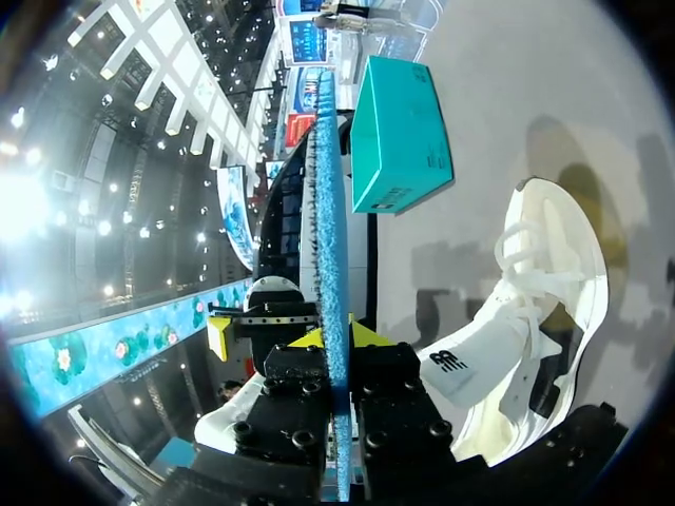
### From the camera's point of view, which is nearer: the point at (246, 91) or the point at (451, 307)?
the point at (451, 307)

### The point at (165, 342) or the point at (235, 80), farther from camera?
the point at (235, 80)

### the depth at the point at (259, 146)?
6.5 metres

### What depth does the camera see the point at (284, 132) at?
6.4 metres

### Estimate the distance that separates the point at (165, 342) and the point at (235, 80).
8.3 metres

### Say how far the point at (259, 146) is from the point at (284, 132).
0.9 metres

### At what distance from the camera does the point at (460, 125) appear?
0.3 metres

